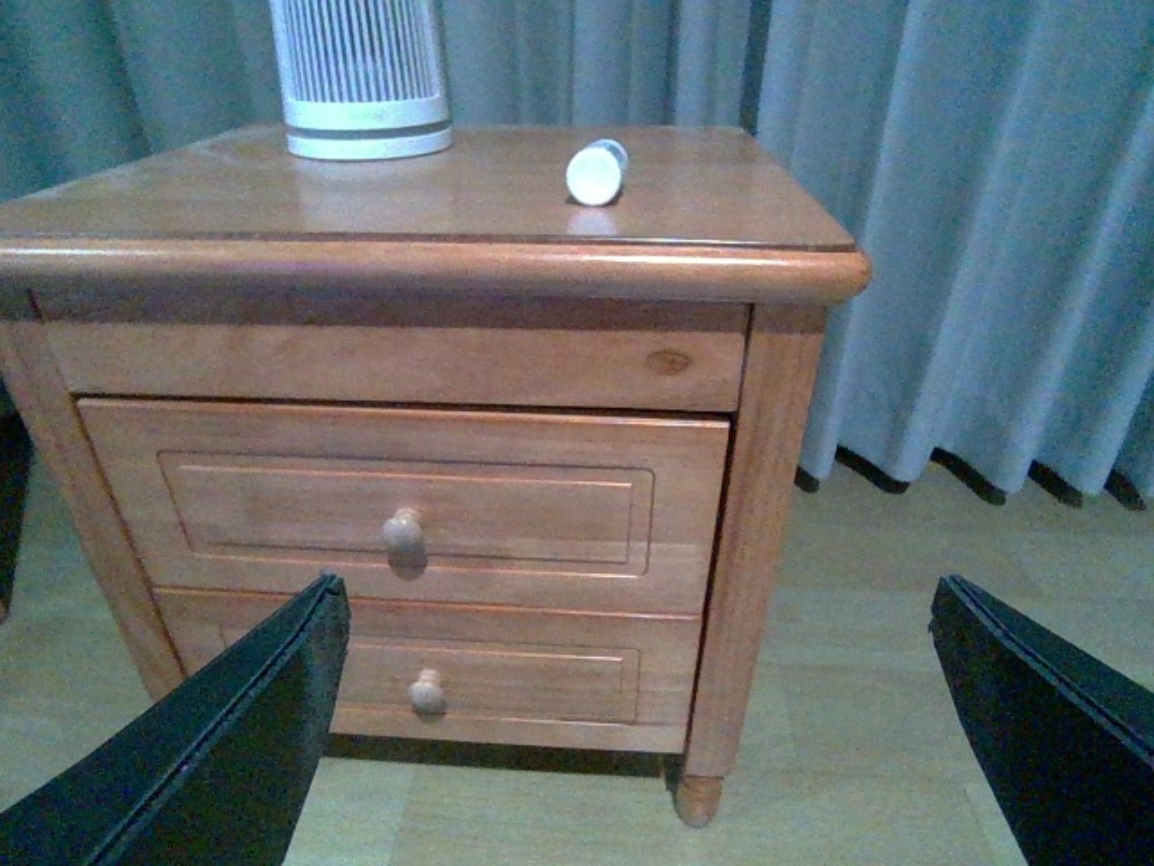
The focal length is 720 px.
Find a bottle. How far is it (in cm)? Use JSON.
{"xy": [597, 170], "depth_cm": 37.7}
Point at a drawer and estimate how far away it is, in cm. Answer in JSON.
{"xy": [406, 506], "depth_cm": 43.0}
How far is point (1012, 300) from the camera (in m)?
0.890
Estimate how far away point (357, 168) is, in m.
0.508
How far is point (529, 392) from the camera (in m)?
0.383
